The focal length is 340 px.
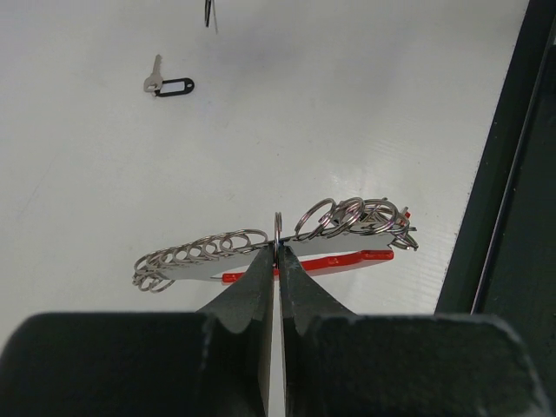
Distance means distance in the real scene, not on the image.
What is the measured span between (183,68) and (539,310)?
0.451 meters

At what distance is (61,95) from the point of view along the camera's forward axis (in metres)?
0.413

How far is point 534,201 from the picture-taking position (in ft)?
1.089

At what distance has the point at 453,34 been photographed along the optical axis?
389 mm

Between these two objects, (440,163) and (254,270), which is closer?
(254,270)

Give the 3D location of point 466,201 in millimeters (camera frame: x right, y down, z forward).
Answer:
(187, -12, 340)

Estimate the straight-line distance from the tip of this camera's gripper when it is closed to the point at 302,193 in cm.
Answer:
21.1

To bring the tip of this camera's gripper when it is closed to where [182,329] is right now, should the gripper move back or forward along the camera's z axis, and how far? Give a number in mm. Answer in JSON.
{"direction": "back", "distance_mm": 116}

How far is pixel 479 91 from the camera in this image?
36.9 cm

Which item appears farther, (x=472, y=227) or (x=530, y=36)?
(x=530, y=36)

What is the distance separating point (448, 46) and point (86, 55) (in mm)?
439

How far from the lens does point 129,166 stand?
0.380 metres

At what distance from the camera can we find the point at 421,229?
336mm

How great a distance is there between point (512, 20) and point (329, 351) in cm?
50.0

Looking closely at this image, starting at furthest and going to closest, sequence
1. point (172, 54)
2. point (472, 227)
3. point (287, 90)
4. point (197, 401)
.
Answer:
point (172, 54) > point (287, 90) > point (472, 227) > point (197, 401)

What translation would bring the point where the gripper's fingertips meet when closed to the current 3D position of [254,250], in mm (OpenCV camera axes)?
(-11, 0, 14)

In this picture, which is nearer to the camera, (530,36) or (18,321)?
(18,321)

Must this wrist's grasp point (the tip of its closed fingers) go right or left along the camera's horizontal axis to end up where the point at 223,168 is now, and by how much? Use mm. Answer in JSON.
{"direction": "left", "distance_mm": 59}

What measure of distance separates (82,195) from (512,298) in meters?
0.450

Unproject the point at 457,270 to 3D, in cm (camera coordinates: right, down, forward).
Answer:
(17.1, 5.4, 32.6)

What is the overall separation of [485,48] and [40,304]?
55.6 centimetres

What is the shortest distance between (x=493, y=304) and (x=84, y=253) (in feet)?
1.339

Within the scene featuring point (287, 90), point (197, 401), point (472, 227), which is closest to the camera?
point (197, 401)

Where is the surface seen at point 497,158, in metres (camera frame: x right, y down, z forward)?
(0.226, -0.058, 0.351)

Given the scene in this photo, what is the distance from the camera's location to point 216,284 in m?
0.338

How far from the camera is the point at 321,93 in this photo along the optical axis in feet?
1.260

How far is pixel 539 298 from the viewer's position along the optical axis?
0.308m
